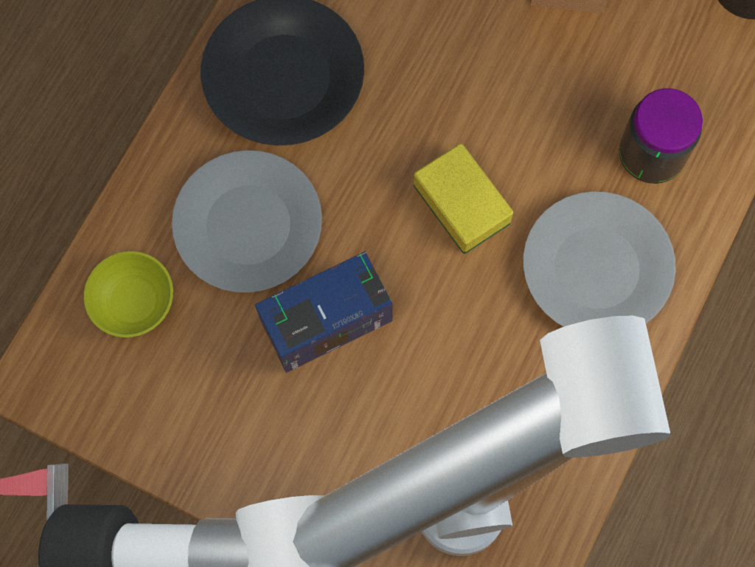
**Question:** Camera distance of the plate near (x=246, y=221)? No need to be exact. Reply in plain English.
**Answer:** The plate near (x=246, y=221) has a depth from the camera of 154 cm.

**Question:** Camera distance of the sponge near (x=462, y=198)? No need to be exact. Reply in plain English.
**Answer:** The sponge near (x=462, y=198) has a depth from the camera of 151 cm.

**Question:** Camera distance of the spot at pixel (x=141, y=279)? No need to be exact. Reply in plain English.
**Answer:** The spot at pixel (x=141, y=279) has a depth from the camera of 152 cm.

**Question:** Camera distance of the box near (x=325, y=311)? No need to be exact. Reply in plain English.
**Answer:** The box near (x=325, y=311) has a depth from the camera of 143 cm.

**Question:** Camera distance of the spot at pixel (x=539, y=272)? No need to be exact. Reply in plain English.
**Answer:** The spot at pixel (x=539, y=272) has a depth from the camera of 151 cm.

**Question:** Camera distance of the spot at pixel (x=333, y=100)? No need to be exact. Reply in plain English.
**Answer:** The spot at pixel (x=333, y=100) has a depth from the camera of 157 cm.

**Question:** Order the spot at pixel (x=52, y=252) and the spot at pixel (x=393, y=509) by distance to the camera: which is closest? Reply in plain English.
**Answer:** Between the spot at pixel (x=52, y=252) and the spot at pixel (x=393, y=509), the lens is nearest to the spot at pixel (x=393, y=509).

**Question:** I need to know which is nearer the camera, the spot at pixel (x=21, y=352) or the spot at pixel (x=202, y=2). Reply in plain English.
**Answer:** Of the spot at pixel (x=21, y=352) and the spot at pixel (x=202, y=2), the camera is closer to the spot at pixel (x=21, y=352).

